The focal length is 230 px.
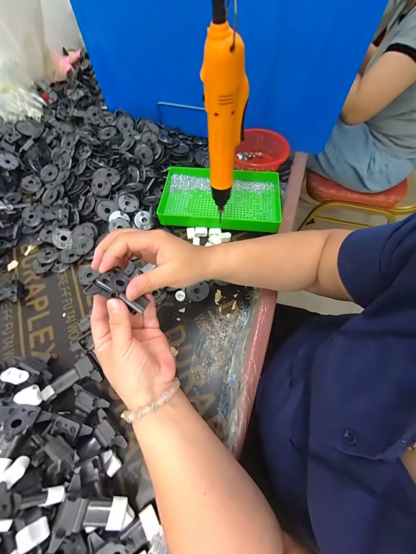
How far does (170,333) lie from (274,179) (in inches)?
15.63

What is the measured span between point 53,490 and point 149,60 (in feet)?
2.427

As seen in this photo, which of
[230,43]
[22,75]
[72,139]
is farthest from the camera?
[22,75]

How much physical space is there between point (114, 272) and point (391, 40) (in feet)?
3.138

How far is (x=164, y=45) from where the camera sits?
1.460 ft

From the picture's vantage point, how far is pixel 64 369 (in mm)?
355

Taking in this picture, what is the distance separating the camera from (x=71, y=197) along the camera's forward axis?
1.627ft

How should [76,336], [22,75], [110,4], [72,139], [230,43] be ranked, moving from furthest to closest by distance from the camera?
1. [22,75]
2. [72,139]
3. [110,4]
4. [76,336]
5. [230,43]

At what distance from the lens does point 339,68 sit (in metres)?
0.469

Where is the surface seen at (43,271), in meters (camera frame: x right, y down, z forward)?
(-0.310, -0.011, 0.430)

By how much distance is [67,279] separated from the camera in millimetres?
425

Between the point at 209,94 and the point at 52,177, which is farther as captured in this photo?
the point at 52,177

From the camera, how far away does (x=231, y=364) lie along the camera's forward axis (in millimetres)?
351

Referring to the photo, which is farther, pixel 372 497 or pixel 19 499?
pixel 19 499

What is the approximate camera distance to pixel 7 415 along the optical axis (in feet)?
0.857

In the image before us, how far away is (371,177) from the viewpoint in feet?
2.673

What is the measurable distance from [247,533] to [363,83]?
94.5 cm

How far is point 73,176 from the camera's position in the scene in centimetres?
50.4

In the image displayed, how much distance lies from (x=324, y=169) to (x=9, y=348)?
1.035 metres

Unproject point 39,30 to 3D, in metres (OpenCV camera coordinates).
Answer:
(-0.440, -0.644, 0.594)

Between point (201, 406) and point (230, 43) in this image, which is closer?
point (230, 43)

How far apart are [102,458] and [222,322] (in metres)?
0.233

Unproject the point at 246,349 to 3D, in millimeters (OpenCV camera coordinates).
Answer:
(60, 113, 357)
